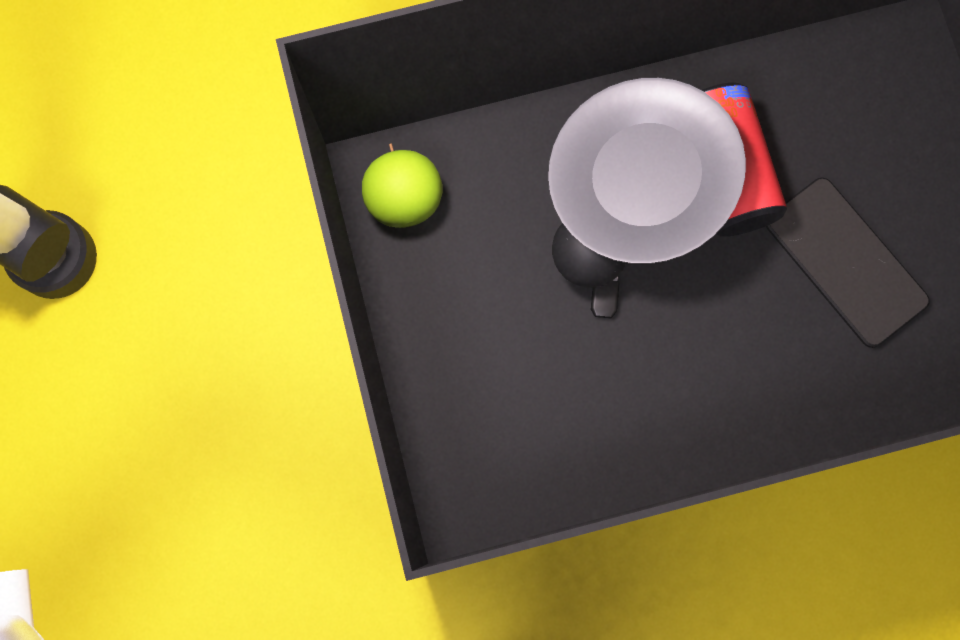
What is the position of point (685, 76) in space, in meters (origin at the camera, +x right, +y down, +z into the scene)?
(0.191, -0.226, 1.053)

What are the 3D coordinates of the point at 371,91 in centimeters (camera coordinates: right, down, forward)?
(-9.1, -19.2, 95.3)

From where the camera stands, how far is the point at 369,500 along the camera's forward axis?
985 mm

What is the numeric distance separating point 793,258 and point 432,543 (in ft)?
1.336

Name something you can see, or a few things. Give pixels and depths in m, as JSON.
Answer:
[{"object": "plate", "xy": [647, 170], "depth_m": 0.961}]

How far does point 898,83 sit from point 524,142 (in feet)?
1.153

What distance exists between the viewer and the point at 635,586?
0.970m

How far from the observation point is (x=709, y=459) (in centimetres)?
98.7

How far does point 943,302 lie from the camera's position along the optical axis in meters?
1.011

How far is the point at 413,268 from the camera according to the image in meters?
1.020

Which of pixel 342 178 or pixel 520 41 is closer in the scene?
pixel 520 41

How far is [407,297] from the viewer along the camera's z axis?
1.015m

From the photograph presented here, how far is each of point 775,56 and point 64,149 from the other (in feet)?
2.181

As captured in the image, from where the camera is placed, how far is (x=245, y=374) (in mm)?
1006

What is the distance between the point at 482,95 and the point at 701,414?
346 millimetres

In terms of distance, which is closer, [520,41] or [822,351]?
[520,41]

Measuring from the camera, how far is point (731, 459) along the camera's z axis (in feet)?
3.236
